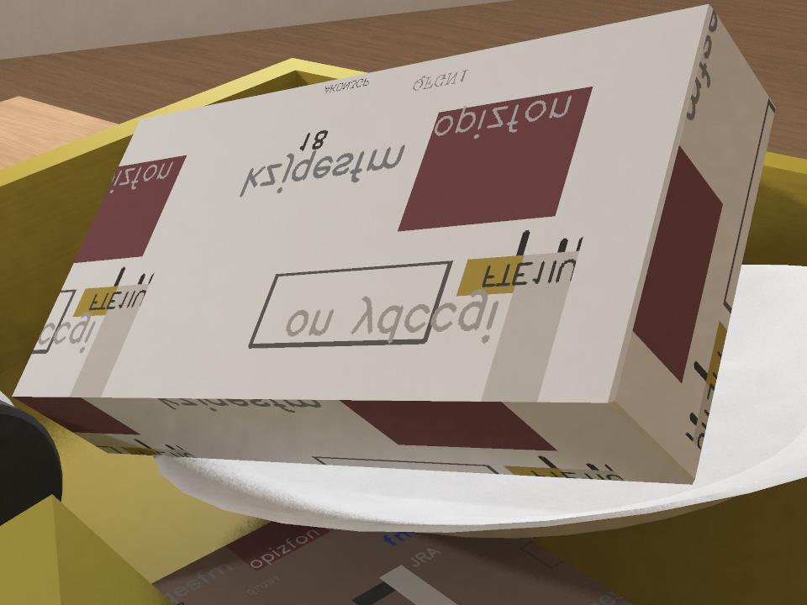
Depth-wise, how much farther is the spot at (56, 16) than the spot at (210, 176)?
2915 mm
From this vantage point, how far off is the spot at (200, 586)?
334 mm
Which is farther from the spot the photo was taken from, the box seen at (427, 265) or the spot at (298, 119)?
the spot at (298, 119)
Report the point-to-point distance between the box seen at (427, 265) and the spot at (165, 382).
74 mm
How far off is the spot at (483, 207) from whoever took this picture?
271 mm
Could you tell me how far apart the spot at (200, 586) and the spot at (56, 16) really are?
3134 mm
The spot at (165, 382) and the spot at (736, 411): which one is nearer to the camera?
the spot at (165, 382)
